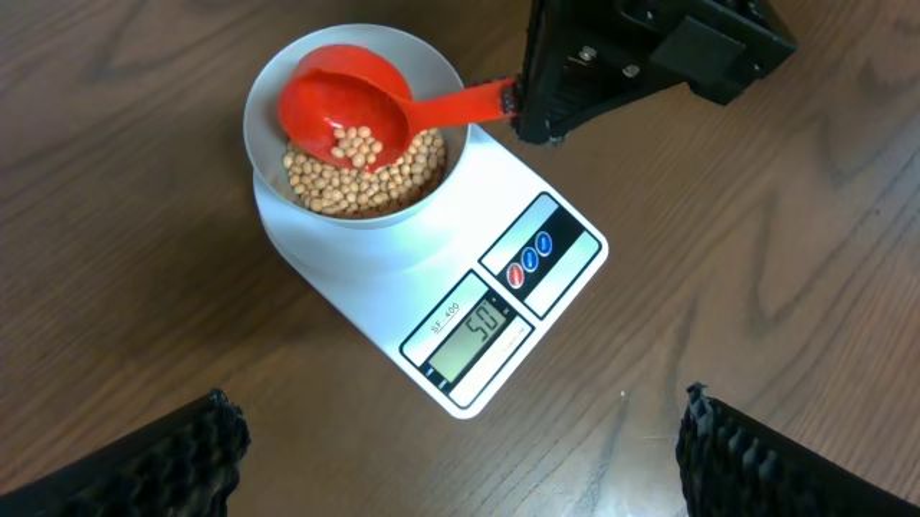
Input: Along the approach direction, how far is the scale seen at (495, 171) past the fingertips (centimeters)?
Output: 23 centimeters
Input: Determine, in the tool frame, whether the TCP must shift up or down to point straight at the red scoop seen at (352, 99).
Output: Up
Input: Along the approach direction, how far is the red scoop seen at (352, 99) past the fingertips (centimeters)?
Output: 17 centimeters
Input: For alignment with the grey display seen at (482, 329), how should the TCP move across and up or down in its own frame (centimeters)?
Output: Right 1 centimeter, down 9 centimeters
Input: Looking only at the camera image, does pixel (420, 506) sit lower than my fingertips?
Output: Yes
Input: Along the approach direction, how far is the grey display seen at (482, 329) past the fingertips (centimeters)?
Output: 17 centimeters
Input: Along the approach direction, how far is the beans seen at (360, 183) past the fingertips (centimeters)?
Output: 19 centimeters
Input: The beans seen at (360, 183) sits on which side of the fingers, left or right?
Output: Left
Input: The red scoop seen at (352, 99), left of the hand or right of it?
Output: Left
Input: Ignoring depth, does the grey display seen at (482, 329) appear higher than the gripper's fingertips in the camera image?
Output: Yes
